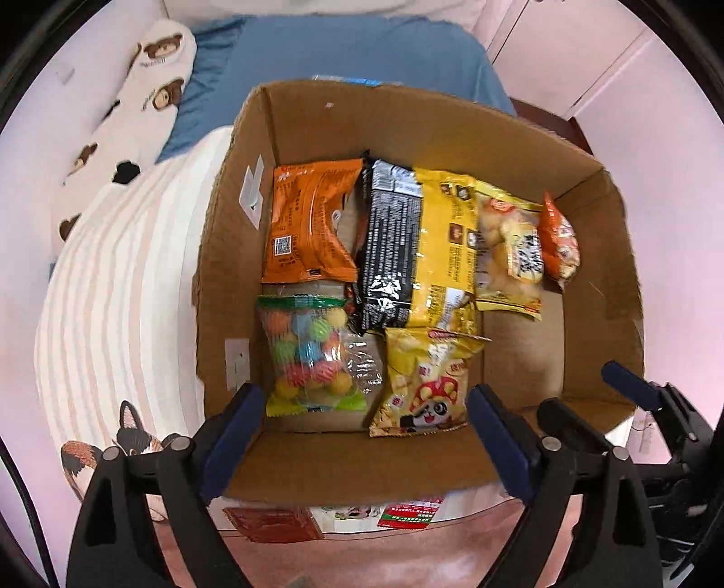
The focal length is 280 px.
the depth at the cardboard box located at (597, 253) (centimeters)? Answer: 20.7 centimeters
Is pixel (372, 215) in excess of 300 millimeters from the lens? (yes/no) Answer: no
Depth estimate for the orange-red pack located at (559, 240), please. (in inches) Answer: 8.2 inches
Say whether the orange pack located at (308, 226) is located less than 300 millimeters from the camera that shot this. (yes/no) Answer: yes
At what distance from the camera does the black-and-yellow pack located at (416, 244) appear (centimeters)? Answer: 21.3 centimeters
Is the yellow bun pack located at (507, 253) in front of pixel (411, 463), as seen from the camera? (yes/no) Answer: no
